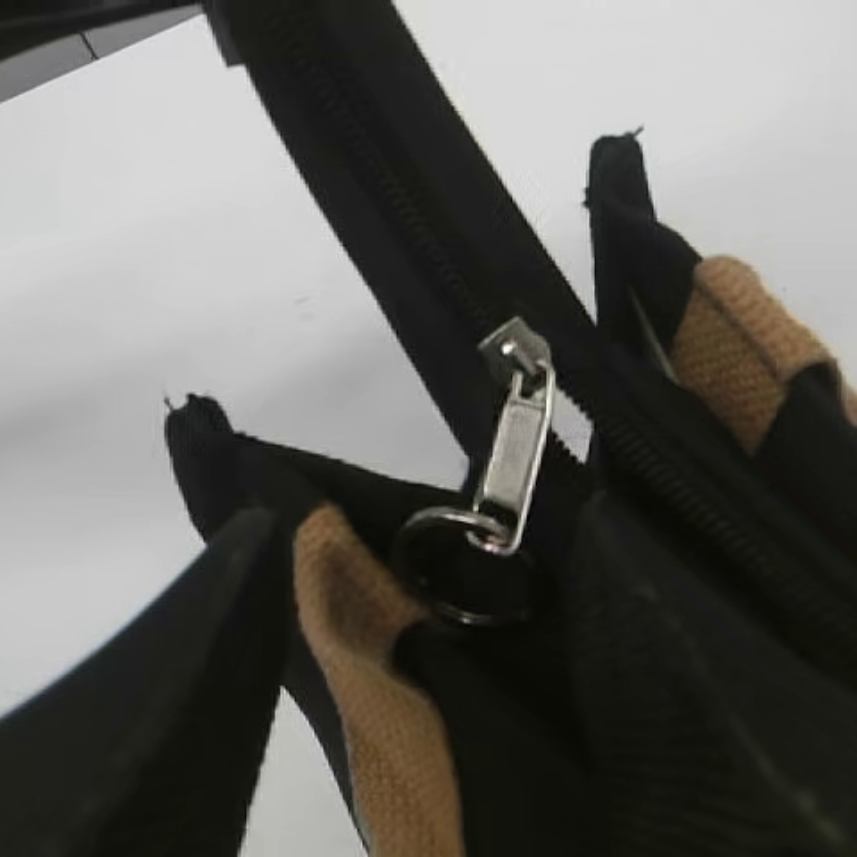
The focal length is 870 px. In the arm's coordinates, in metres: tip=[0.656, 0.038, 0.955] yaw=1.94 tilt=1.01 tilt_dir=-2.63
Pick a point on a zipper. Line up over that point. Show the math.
Zipper: pixel (511, 456)
Going straight down, the gripper lands at: (435, 587)
Gap right in the image ≈ 0.013 m
Gap up in the image ≈ 0.014 m
Image right, in the arm's axes = (cos(yaw), sin(yaw)) = (cos(1.94), sin(1.94)) = (-0.361, 0.933)
Image up, in the arm's axes = (-sin(yaw), cos(yaw)) = (-0.933, -0.361)
Move = gap right × image right + gap up × image up = 0.013 × (-0.361, 0.933) + 0.014 × (-0.933, -0.361) = (-0.018, 0.007) m
Target = tip + move = (0.656, 0.038) + (-0.018, 0.007) = (0.638, 0.045) m
Distance to move = √((-0.018)² + 0.007²) = 0.019 m
Lined up before the move (within 0.02 m)? 0.019 < 0.02, so yes
